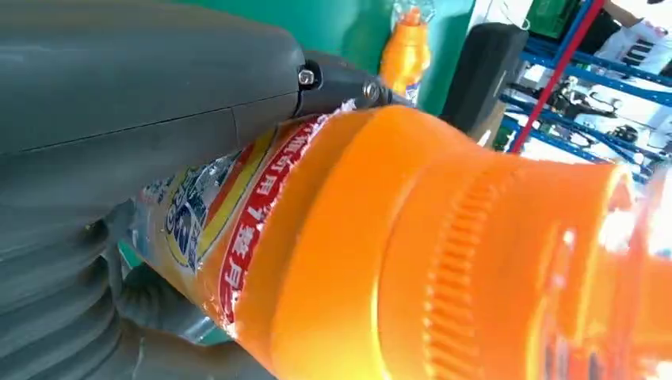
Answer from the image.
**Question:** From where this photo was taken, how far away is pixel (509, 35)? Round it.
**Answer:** Pixel (509, 35) sits about 73 cm away.

